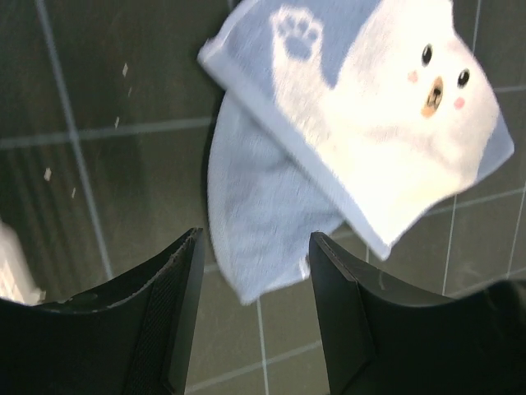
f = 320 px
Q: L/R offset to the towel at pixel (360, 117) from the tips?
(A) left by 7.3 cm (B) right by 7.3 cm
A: B
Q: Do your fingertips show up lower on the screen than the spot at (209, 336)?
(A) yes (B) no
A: B
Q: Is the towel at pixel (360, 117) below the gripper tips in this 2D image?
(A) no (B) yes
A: A
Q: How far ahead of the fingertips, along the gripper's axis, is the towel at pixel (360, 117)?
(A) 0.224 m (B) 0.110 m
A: B
